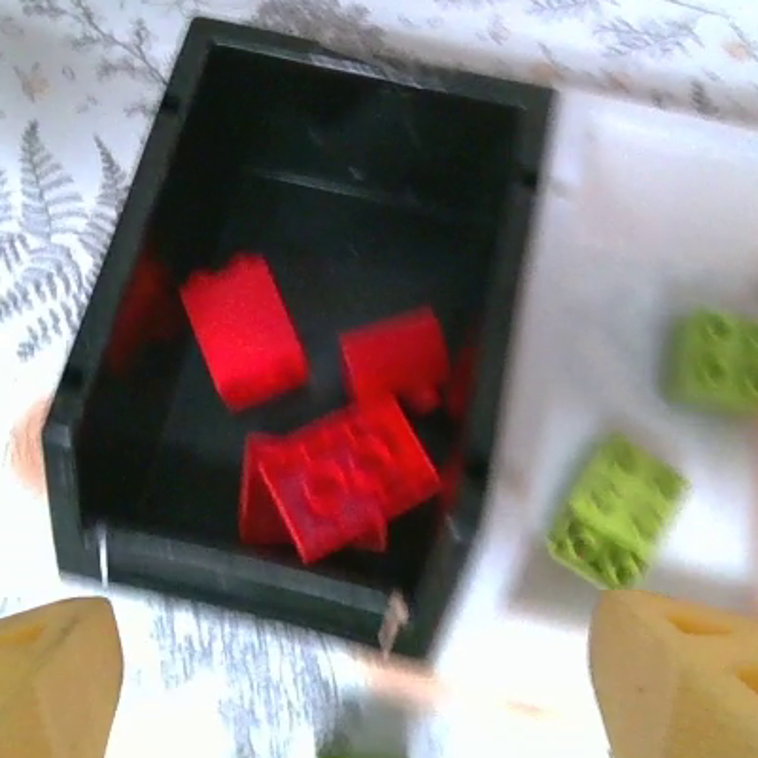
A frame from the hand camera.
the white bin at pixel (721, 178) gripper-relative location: Right by 120 millimeters / up by 21 millimeters / forward by 165 millimeters.
